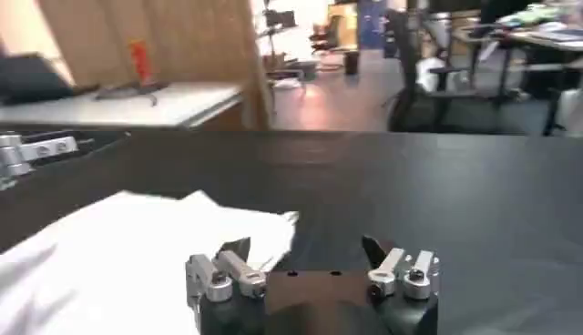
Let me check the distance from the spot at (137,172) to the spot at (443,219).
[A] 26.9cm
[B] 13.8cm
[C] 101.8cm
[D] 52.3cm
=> D
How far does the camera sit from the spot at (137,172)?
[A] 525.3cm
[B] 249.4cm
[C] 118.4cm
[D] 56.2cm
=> D
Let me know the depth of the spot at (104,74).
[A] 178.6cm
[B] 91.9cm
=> A
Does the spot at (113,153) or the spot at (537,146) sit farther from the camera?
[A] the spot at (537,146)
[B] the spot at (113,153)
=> B
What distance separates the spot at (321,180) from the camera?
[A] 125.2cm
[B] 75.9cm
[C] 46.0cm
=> C
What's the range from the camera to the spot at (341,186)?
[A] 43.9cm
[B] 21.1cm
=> A
